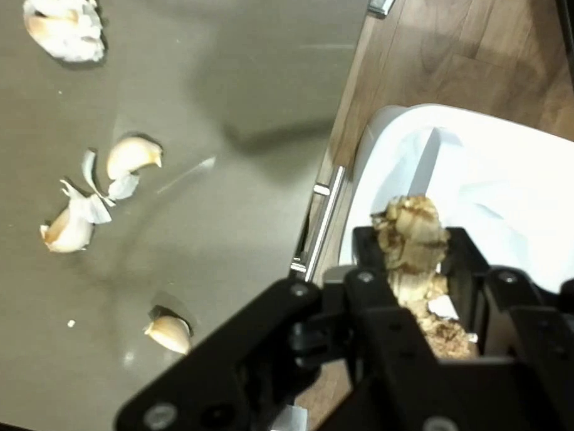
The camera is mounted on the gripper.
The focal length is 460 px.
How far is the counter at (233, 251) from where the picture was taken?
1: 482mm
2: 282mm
2
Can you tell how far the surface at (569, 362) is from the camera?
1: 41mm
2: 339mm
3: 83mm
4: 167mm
3
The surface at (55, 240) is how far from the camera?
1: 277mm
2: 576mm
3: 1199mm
1
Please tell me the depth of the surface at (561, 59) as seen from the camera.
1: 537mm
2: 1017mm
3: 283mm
2
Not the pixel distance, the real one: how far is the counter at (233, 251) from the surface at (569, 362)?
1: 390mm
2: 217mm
2
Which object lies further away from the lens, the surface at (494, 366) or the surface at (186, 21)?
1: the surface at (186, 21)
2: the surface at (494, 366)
1
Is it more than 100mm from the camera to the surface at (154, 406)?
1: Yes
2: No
2
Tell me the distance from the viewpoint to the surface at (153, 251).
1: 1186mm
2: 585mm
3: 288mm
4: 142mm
3
